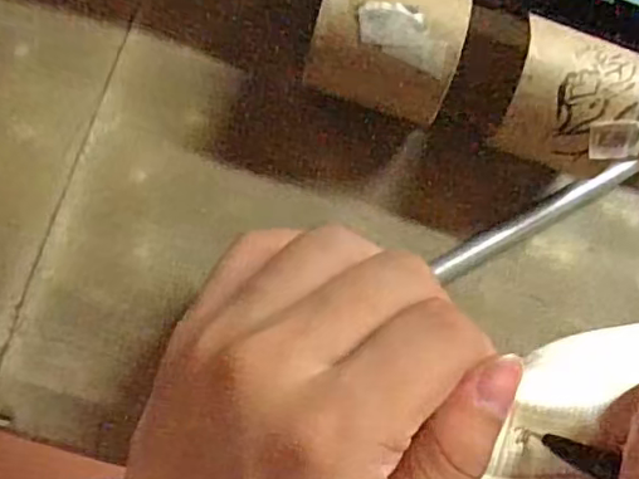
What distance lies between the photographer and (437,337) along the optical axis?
15.5cm

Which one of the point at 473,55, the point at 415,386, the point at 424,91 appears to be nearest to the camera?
the point at 415,386

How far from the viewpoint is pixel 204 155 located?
24.1 centimetres

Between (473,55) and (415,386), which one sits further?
(473,55)

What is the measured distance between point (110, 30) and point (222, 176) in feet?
0.19

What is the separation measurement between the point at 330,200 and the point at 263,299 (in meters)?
0.07

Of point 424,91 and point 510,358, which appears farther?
point 424,91

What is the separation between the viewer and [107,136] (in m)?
0.24

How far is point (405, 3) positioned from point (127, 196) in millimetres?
105

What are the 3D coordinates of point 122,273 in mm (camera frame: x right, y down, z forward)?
(-60, 12, 232)

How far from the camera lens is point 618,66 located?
0.21 metres

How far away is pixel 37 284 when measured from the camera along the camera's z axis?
23.0 cm

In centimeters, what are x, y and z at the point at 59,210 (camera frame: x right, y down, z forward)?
(-7.8, -0.8, 23.3)

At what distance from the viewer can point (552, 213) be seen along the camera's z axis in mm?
243

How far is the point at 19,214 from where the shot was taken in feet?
0.76

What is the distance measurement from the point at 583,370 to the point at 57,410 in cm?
16.0

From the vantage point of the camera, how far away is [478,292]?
0.786 ft

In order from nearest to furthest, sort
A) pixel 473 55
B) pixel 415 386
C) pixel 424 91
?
1. pixel 415 386
2. pixel 424 91
3. pixel 473 55

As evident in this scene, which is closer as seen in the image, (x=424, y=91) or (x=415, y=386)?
(x=415, y=386)

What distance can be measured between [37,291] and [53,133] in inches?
1.94

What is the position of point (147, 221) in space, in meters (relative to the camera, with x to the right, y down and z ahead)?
(-0.053, -0.005, 0.235)

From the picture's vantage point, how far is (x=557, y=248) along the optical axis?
24.3 cm

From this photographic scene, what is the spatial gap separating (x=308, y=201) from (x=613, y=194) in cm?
11.1
